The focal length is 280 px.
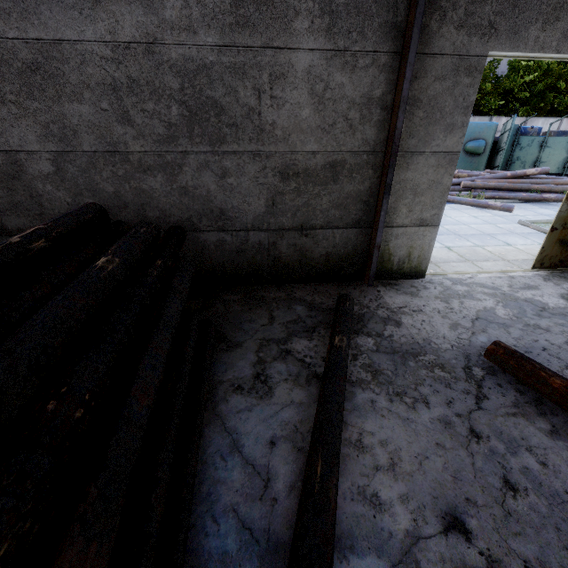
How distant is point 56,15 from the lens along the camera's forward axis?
144 inches

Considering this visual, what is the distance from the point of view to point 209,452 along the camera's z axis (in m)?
2.86

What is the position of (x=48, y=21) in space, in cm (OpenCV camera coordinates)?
(-305, -339, 367)

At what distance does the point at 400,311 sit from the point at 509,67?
41.6 m

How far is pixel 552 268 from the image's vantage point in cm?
668

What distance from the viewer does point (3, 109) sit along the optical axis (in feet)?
13.3

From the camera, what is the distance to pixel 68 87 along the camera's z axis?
4012 mm

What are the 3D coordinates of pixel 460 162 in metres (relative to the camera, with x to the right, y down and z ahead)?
(10.90, -7.50, 17.58)

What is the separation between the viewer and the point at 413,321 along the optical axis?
482 cm

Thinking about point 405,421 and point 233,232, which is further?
point 233,232

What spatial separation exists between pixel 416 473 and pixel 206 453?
6.73ft

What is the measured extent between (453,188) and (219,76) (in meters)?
14.4

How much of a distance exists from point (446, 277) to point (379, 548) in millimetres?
5430

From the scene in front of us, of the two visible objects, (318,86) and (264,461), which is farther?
(318,86)

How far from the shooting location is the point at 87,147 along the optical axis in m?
4.39

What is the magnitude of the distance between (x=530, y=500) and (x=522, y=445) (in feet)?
1.90

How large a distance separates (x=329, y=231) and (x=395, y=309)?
1.89 metres

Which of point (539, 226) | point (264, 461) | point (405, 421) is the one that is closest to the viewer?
point (264, 461)

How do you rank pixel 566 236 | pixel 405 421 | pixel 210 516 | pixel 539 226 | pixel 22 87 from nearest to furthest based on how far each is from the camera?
pixel 210 516, pixel 405 421, pixel 22 87, pixel 566 236, pixel 539 226

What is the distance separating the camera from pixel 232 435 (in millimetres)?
3020

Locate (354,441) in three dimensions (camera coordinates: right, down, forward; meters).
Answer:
(0.74, 1.65, 2.97)

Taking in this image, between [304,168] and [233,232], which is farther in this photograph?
[233,232]

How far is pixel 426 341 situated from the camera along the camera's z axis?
439cm
